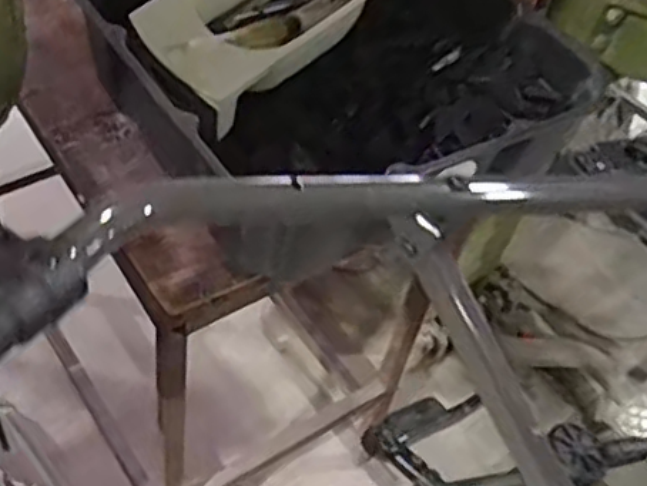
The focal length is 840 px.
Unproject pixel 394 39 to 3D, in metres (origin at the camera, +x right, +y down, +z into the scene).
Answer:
(0.079, -0.236, 0.993)

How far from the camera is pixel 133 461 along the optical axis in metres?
1.254

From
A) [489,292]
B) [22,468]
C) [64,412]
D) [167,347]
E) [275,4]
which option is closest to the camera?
[167,347]

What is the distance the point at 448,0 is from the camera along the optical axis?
1.042 metres

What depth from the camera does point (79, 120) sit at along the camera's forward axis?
947mm

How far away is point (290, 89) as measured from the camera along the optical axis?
0.941m

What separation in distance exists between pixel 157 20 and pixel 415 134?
0.952 feet

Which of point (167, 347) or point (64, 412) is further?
point (64, 412)

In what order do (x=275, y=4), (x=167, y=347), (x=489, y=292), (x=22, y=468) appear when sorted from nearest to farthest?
(x=167, y=347), (x=275, y=4), (x=22, y=468), (x=489, y=292)

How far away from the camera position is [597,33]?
106.5cm

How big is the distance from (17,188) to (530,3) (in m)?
0.919

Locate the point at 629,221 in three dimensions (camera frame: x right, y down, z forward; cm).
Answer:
(16.9, -1.2, 49.3)

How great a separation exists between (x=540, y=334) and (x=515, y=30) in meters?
0.764

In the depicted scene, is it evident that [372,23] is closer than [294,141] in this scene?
No

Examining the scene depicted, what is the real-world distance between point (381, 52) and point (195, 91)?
0.242 m

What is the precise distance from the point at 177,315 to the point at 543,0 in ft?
1.844

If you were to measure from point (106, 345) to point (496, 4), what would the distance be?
100.8cm

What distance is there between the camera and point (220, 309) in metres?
0.825

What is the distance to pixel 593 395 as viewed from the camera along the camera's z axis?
62.62 inches

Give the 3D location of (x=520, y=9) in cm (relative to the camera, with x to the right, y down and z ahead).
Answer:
(21.8, -26.1, 98.0)

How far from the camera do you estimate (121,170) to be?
88.0 centimetres

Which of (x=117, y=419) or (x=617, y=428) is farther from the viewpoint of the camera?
(x=617, y=428)

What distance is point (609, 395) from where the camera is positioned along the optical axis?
158.4cm
